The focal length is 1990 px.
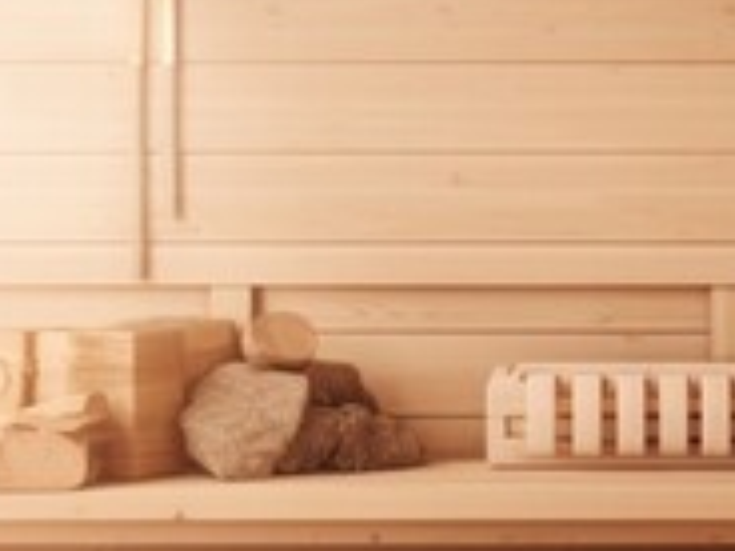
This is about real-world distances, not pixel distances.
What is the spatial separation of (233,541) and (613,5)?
1.47m

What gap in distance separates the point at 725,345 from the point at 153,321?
1277mm

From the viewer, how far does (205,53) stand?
4580 millimetres

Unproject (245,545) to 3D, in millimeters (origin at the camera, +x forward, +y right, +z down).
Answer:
(4460, -265, 595)

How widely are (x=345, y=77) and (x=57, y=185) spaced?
703 mm

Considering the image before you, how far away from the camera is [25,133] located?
15.2 feet

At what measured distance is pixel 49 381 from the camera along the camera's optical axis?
166 inches

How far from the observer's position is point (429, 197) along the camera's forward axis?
454 cm

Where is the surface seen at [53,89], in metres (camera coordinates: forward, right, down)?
(4.62, -0.71, -0.43)

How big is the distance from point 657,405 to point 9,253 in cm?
154

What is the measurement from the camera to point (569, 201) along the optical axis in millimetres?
4514

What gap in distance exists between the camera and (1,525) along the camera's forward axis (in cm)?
418

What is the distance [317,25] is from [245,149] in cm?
33

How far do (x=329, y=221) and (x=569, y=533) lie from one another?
958 millimetres

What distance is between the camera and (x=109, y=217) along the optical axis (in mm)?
4611

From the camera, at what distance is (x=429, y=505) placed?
4.05 m

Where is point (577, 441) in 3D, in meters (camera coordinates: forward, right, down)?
(4.16, 0.44, 0.35)

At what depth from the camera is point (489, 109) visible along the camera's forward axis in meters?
4.53
